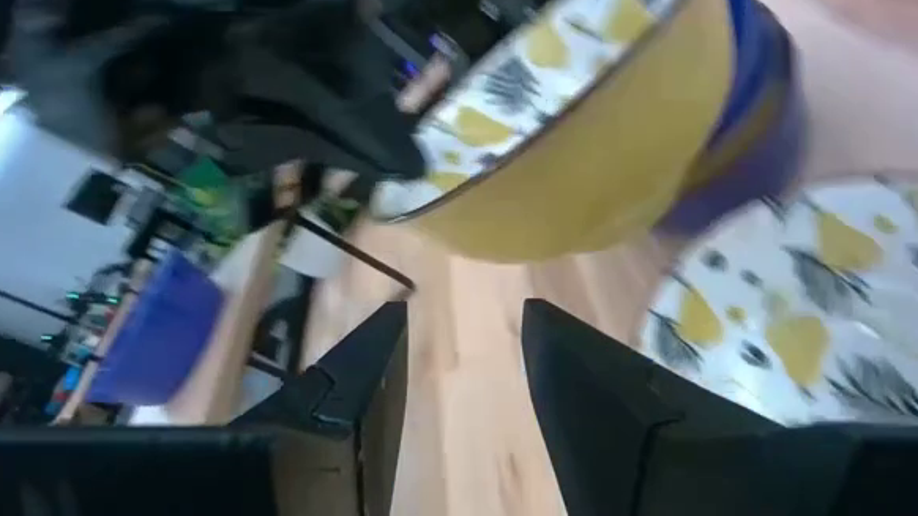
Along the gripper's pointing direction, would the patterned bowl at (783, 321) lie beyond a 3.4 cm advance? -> Yes
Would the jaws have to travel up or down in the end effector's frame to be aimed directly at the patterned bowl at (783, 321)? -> Down
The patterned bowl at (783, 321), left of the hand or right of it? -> right
